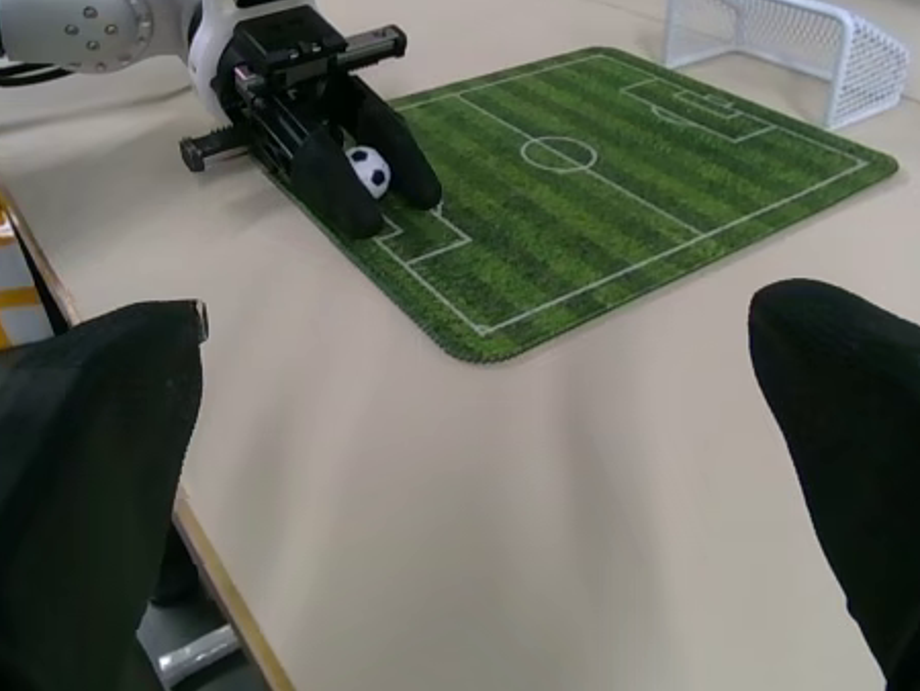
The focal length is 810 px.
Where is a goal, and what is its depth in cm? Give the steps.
Location: (786, 39)
Endpoints: (668, 4), (903, 94)
Span in the image = √((903 − 668)² + (94 − 4)²) = 252 px
True span ≈ 12.9 cm
Depth = focal length × true span / span in the image = 810 × 12.9 / 252 = 41.5 cm
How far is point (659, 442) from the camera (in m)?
0.22
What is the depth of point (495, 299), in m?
0.28
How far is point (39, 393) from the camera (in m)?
0.07
